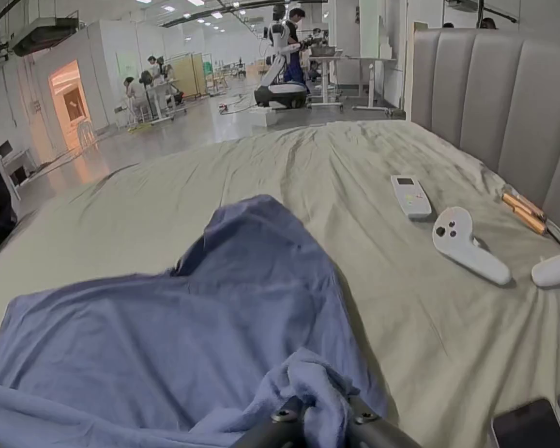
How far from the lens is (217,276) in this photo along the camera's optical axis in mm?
344

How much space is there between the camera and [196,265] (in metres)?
0.36

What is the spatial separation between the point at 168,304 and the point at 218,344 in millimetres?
101

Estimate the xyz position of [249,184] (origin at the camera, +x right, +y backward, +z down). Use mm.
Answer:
(-63, -577, -83)

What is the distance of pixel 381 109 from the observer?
3.33 m

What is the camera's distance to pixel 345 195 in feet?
1.58

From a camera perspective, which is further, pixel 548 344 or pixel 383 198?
pixel 383 198

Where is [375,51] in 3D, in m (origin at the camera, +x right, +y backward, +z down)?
(1.083, -2.996, -2.281)

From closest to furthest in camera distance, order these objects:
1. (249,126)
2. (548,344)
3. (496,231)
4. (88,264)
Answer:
(548,344)
(496,231)
(88,264)
(249,126)

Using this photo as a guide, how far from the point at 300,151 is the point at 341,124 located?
296 millimetres

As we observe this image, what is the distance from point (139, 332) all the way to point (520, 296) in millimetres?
482

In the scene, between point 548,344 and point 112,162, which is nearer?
point 548,344

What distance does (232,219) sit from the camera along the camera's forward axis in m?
0.39

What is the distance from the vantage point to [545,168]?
0.35 m

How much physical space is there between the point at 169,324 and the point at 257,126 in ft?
10.14

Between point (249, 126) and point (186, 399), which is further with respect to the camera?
point (249, 126)

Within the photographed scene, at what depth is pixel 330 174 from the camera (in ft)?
1.84

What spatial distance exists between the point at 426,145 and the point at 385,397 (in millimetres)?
669

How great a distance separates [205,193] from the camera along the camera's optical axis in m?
0.58

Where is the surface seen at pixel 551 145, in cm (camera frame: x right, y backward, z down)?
(47.2, -32.3, -18.0)

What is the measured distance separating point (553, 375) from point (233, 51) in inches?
277.52

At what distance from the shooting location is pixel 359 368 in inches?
8.39

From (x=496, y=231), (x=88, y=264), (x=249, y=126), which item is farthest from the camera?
(x=249, y=126)
